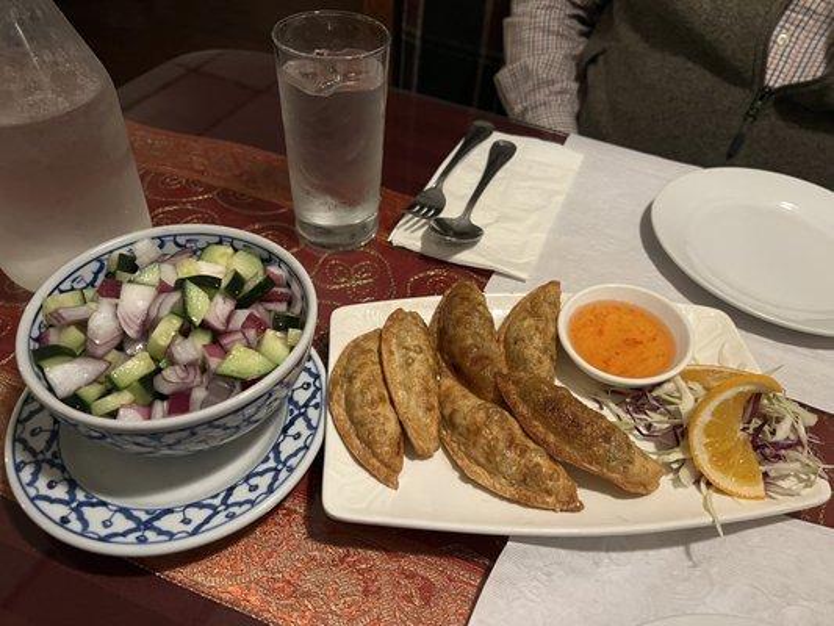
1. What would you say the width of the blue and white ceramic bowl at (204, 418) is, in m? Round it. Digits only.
0.14
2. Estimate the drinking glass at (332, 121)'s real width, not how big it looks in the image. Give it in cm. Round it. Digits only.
7
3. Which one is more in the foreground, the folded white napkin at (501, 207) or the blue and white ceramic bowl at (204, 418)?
blue and white ceramic bowl
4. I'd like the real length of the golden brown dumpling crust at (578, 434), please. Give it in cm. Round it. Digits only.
10
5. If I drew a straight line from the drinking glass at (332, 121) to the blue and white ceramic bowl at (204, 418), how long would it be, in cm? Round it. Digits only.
26
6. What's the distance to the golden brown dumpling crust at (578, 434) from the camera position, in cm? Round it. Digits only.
55
